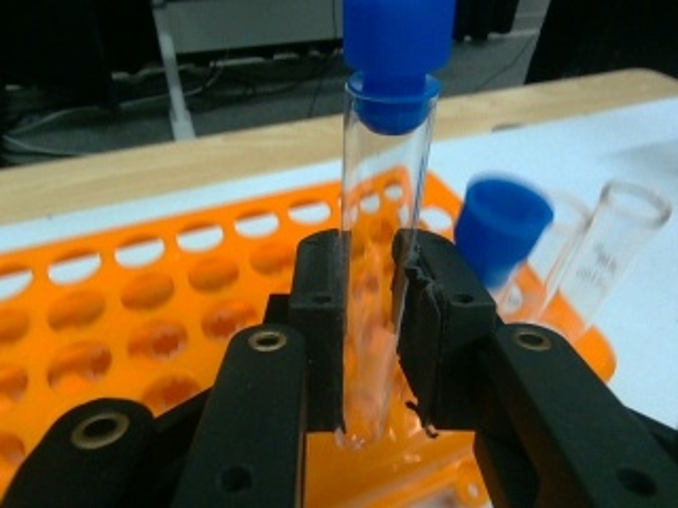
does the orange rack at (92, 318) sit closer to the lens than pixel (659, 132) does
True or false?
true

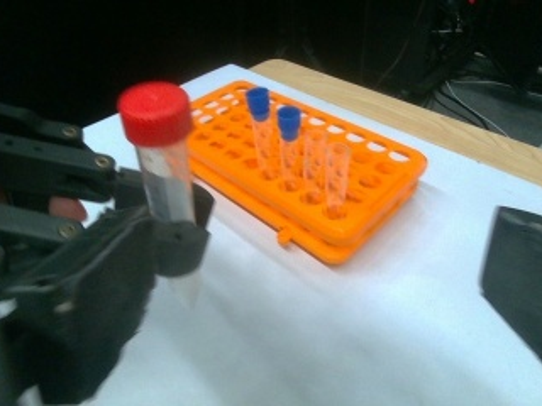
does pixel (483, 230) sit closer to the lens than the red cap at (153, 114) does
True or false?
false

